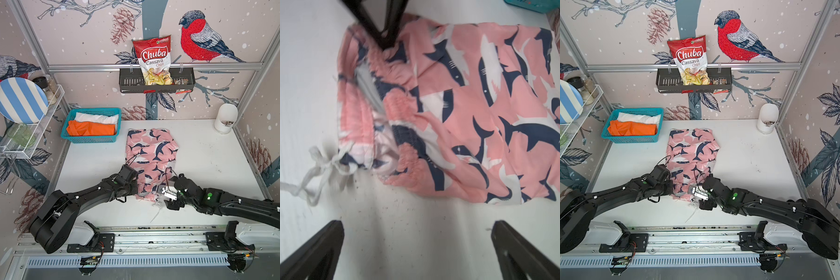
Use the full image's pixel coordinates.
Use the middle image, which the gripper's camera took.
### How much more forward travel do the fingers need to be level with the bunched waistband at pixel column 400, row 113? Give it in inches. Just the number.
3.4

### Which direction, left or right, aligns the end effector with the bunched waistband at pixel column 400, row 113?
left

